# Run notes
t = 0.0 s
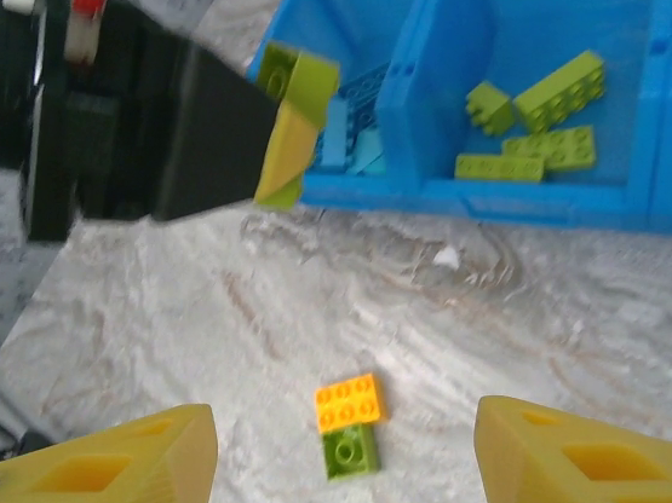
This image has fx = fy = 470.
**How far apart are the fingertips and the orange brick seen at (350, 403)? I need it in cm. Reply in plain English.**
Distance is 25.4 cm.

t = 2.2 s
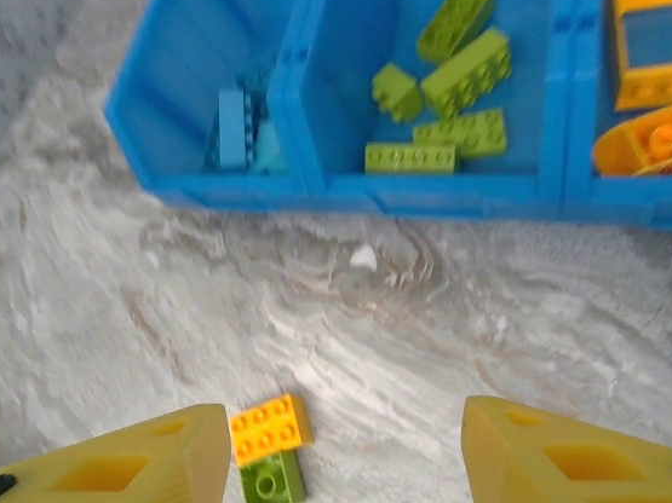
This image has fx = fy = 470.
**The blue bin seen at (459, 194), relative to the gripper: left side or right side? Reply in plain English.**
Right!

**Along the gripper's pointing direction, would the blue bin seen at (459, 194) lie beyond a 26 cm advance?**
no

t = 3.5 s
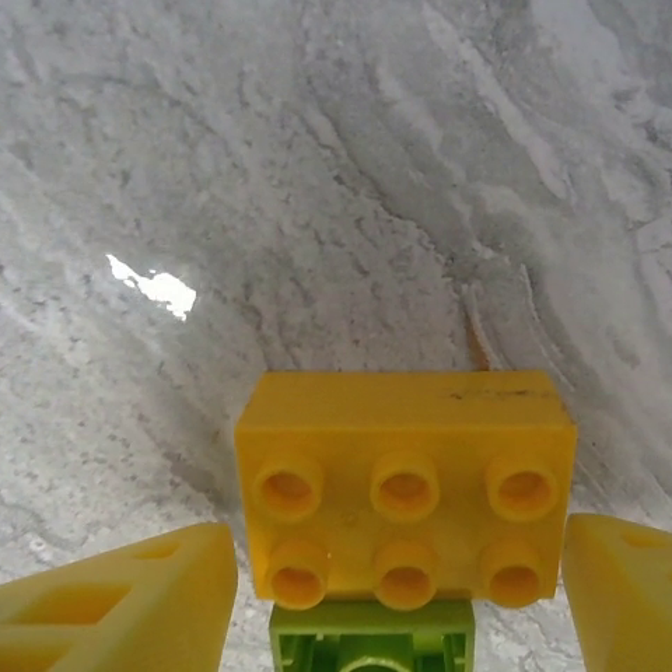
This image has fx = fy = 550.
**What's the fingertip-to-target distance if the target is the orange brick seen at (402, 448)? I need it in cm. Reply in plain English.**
Looks like 2.6 cm.

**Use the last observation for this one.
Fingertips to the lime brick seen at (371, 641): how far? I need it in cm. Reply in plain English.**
It measures 1.6 cm.

